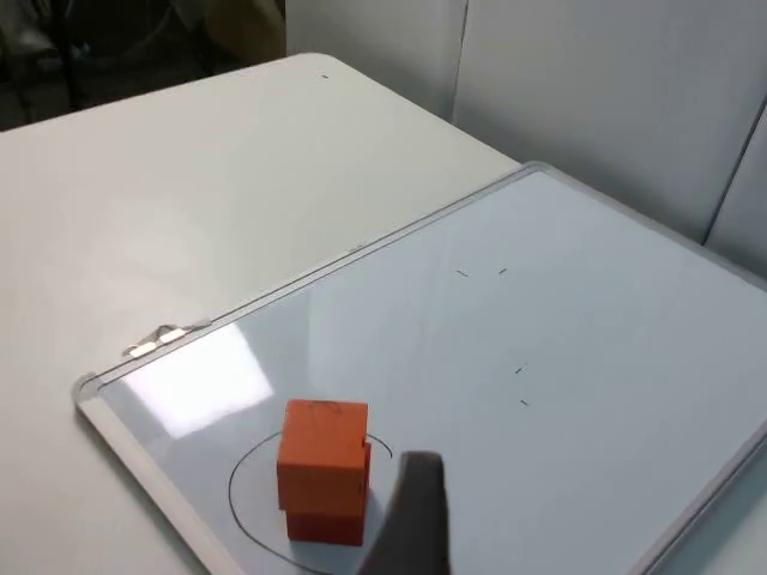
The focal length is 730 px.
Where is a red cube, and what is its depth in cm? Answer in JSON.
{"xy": [325, 525], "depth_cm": 46.7}
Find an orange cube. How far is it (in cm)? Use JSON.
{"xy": [321, 449], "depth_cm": 41.9}
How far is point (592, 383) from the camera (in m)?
0.62
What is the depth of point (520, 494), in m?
0.53
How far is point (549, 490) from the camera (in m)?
0.53
